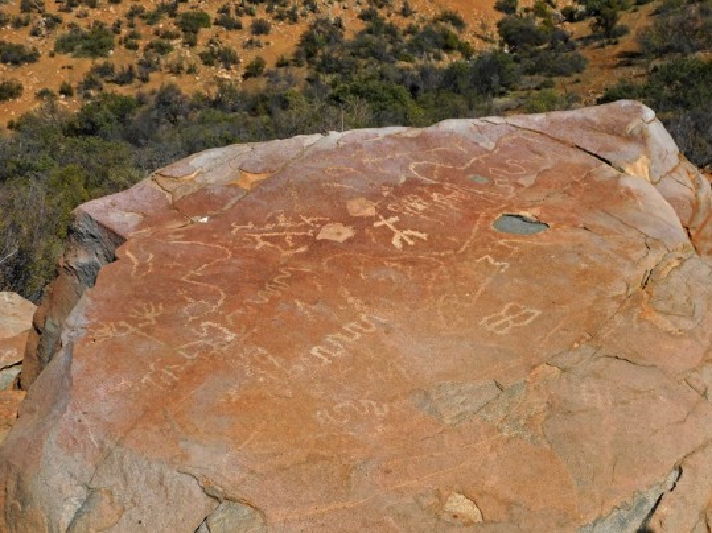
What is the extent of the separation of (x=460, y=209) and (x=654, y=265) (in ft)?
3.91

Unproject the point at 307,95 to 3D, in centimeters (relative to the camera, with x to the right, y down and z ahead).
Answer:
(-114, -398, 1814)

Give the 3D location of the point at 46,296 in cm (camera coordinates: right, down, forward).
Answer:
(-200, 19, 505)

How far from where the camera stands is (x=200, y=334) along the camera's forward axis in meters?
3.69

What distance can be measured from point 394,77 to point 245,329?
52.8 feet

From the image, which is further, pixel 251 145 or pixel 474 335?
pixel 251 145

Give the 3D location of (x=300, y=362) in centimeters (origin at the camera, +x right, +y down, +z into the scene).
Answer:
(-25, 43, 350)

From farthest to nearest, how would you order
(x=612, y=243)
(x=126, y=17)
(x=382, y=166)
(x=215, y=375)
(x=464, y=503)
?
(x=126, y=17), (x=382, y=166), (x=612, y=243), (x=215, y=375), (x=464, y=503)

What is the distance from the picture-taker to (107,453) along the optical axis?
3053 millimetres

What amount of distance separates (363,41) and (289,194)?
709 inches

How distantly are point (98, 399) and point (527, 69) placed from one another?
19.5 metres

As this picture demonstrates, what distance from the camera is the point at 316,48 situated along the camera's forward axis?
21.5 meters

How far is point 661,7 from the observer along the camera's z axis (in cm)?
2329

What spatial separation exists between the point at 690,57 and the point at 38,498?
19.3 meters

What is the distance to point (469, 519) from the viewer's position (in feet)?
9.23

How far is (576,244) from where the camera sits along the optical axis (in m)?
4.33

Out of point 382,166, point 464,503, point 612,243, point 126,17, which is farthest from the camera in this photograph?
point 126,17

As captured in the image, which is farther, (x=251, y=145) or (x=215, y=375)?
(x=251, y=145)

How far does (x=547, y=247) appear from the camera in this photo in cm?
431

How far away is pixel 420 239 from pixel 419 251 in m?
0.13

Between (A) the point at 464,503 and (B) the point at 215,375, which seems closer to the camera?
(A) the point at 464,503

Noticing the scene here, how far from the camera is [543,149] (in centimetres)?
552

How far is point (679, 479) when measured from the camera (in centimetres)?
305
